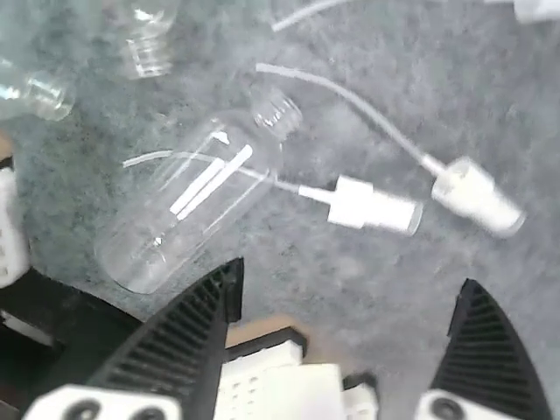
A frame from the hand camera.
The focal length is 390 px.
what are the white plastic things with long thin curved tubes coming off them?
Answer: spray tops with dip tubes
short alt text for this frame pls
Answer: Clear bottles and white spray tops on a grey surface
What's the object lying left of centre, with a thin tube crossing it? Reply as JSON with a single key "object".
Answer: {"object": "clear plastic bottle"}
From where this photo was taken, how far away is the spray tops seen at (371, 206)? Answer in a sentence.
Answer: The camera is 208 mm from the spray tops seen at (371, 206).
